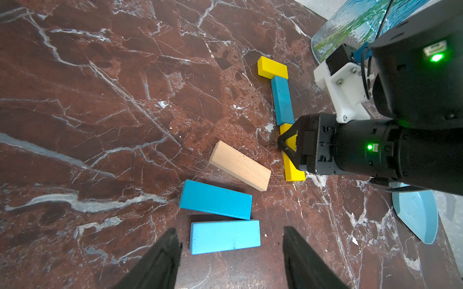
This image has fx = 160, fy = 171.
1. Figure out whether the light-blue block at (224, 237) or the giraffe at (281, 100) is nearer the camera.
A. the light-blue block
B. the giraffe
A
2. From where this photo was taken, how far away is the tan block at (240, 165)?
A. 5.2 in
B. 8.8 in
B
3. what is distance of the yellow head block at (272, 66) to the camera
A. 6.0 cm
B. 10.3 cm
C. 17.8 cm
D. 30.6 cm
D
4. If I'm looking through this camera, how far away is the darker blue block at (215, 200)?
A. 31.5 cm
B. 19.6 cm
B
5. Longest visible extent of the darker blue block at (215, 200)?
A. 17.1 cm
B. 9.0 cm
B
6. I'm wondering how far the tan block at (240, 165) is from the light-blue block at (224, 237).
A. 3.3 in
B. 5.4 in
A
